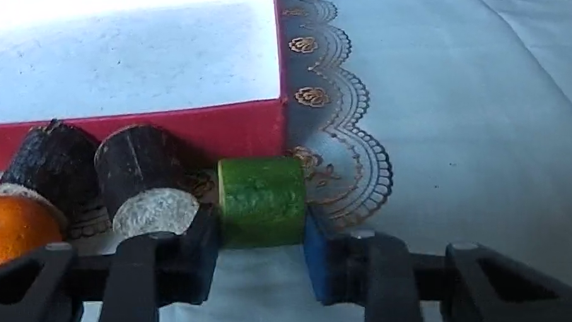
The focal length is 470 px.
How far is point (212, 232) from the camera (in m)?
0.120
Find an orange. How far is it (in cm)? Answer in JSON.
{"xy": [2, 229], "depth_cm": 14.0}
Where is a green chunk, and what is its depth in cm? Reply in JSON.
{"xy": [261, 192], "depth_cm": 13.3}
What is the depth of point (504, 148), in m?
0.199
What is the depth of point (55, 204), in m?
0.162
